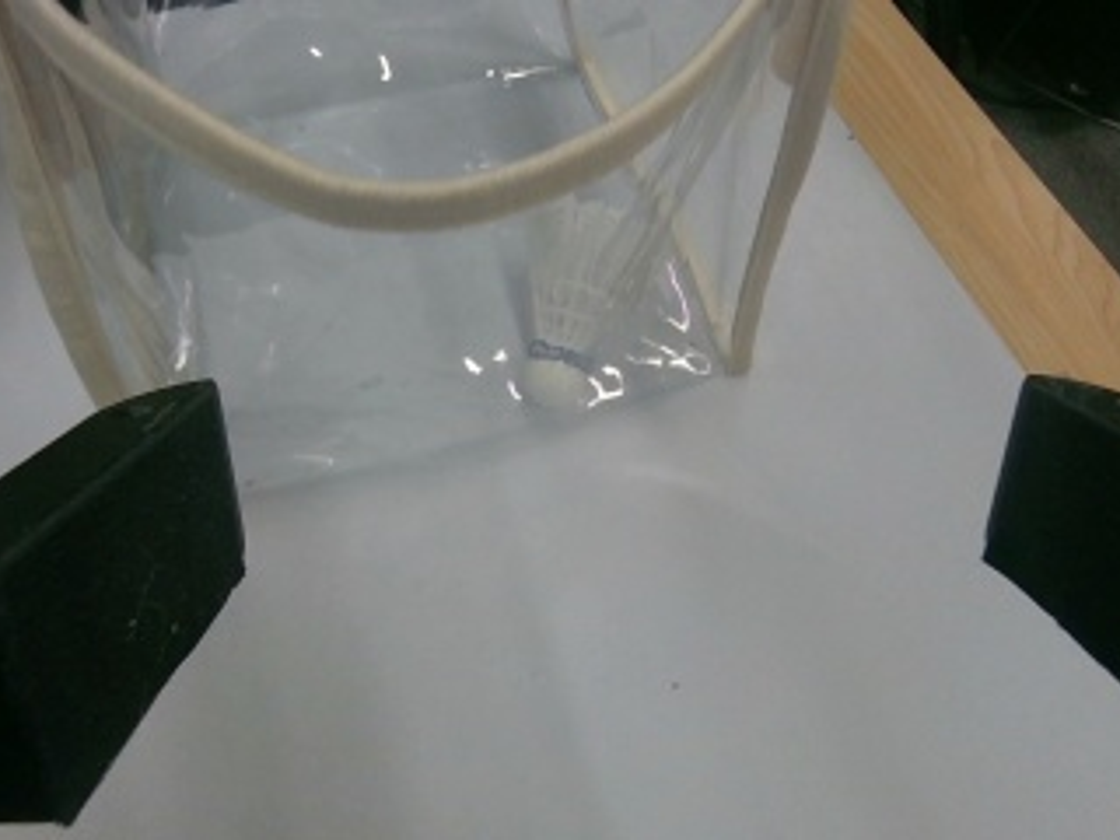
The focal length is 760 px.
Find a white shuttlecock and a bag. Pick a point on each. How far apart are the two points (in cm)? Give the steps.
White shuttlecock: at (582, 253), depth ≈ 36.1 cm
Bag: at (404, 211), depth ≈ 12.5 cm
Gap across the image ≈ 5.7 cm
Depth gap = 36.1 - 12.5 = 23.6 cm
Total distance = sqrt(gap across the image^2 + depth gap^2) = sqrt(5.7^2 + 23.6^2) = 24.3 cm
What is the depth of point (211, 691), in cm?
27.1
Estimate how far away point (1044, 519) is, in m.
0.083
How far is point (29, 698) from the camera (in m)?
0.058
